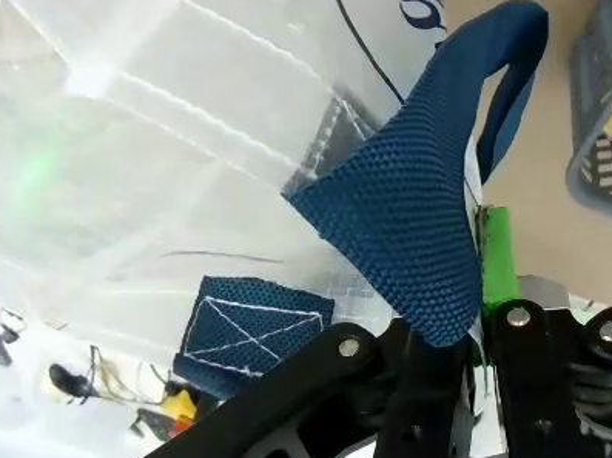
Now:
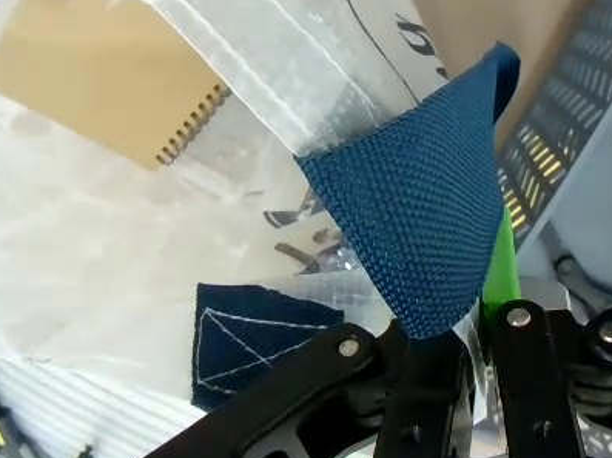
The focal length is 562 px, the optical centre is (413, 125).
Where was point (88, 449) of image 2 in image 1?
hidden
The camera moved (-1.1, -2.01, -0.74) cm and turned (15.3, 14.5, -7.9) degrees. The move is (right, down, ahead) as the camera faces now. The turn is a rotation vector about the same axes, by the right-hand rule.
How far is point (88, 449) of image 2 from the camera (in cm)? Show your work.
Same point in image 1: hidden, so can't triangulate
Depth by eye ≈ 47.5 cm
